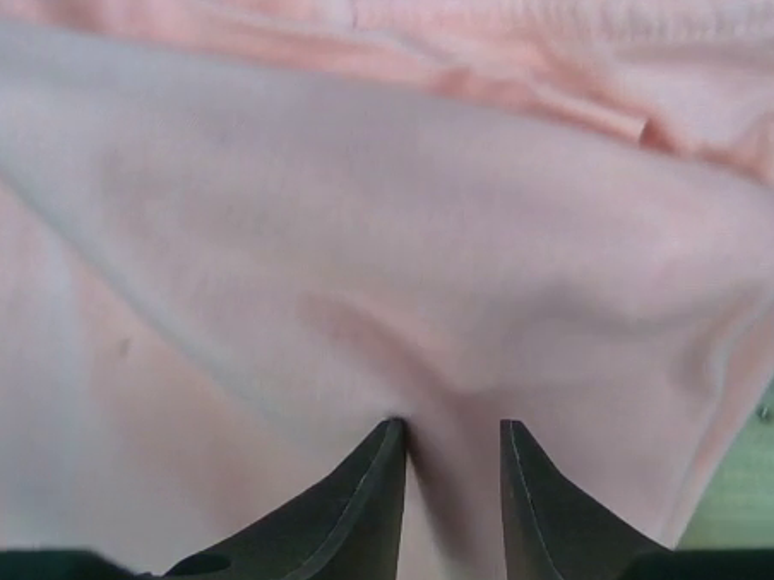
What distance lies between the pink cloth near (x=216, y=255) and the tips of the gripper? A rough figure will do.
Approx. 74 mm

